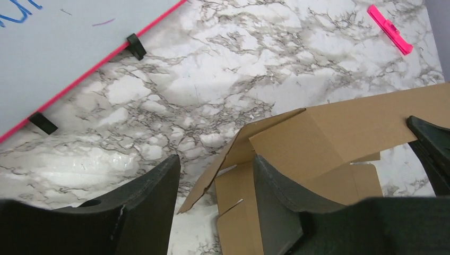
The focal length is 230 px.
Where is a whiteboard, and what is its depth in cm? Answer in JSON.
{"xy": [63, 35], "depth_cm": 25.3}
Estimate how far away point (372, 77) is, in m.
0.537
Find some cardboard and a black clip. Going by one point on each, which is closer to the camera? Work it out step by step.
Cardboard: pixel (311, 141), depth ≈ 19.1 cm
Black clip: pixel (136, 49), depth ≈ 31.7 cm
Depths: 19.1 < 31.7
Closer: cardboard
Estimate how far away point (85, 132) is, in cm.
30.4
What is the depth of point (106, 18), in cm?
27.9
